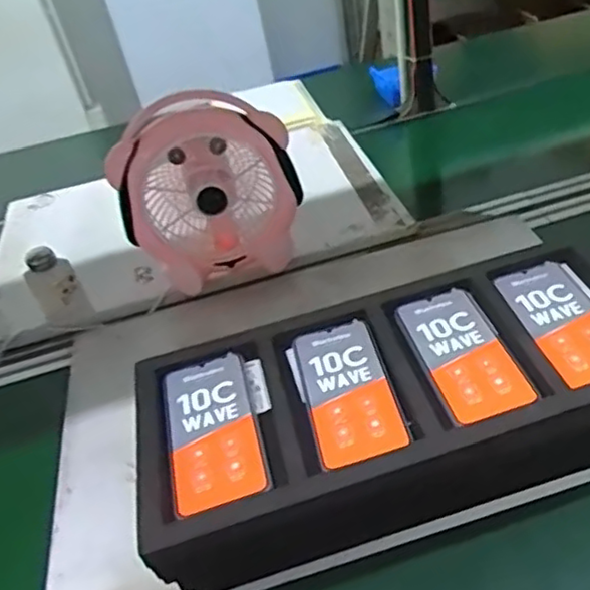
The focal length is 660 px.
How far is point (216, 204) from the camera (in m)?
0.91
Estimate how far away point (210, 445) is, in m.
0.58
